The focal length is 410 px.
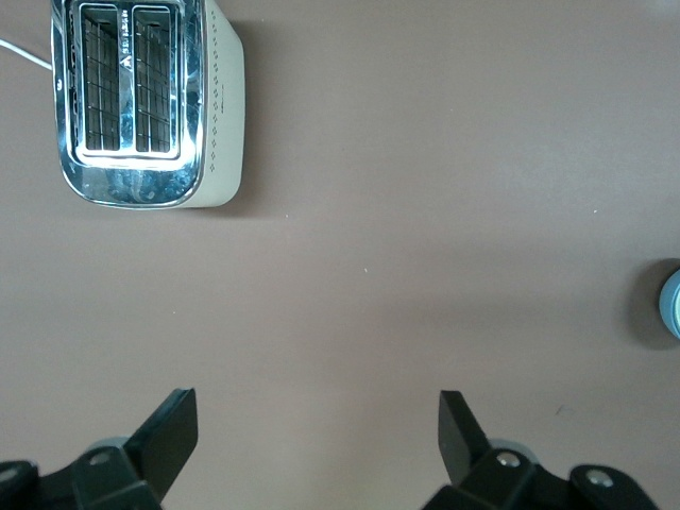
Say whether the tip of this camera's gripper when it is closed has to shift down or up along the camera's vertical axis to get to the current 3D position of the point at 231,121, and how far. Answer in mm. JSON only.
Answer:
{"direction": "up", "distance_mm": 231}

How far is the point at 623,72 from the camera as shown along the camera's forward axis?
0.57 metres

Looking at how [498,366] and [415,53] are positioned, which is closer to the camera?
[415,53]

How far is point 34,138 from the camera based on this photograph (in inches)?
23.36

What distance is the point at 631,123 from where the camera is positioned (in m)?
0.58

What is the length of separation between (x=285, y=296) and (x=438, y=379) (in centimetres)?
26.8

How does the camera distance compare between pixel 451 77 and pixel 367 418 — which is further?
pixel 367 418

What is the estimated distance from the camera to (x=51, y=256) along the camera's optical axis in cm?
61.7

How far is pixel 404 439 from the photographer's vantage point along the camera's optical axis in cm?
65.0

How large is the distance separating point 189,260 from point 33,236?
0.24 m

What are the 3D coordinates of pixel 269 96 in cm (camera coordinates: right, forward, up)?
(-10.4, 58.0, 23.1)

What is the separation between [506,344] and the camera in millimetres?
626

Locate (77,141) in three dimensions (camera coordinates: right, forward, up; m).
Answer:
(-0.278, 0.426, 0.123)

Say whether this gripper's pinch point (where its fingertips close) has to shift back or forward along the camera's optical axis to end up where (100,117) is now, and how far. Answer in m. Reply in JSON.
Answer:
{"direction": "forward", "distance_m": 0.275}

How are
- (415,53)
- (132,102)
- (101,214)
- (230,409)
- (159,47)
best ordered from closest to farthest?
(132,102), (159,47), (415,53), (101,214), (230,409)

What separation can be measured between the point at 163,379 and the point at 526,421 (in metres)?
0.57

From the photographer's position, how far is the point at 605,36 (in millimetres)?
562

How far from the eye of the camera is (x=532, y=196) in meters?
0.59

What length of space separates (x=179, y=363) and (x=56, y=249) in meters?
0.25

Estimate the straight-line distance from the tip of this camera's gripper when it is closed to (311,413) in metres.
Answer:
0.52

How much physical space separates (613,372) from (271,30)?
71.6 centimetres

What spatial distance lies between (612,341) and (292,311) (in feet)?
1.61

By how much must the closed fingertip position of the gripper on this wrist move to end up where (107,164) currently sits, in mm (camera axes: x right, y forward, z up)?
(-235, 261, 162)

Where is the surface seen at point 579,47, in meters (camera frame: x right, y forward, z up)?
(0.327, 0.565, 0.294)

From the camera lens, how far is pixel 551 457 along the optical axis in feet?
2.14

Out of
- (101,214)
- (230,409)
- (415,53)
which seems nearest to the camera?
(415,53)
